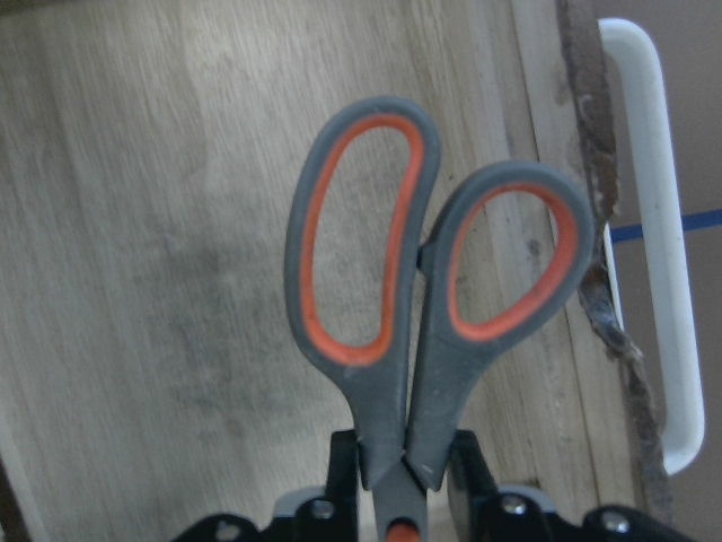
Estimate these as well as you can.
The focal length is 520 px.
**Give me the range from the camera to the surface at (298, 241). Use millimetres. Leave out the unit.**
139

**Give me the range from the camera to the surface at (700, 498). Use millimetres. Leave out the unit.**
353

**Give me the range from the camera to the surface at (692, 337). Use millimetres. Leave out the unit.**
190

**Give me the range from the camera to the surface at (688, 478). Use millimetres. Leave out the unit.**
351

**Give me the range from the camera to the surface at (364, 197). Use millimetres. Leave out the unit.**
210

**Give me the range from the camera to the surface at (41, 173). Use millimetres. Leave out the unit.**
199

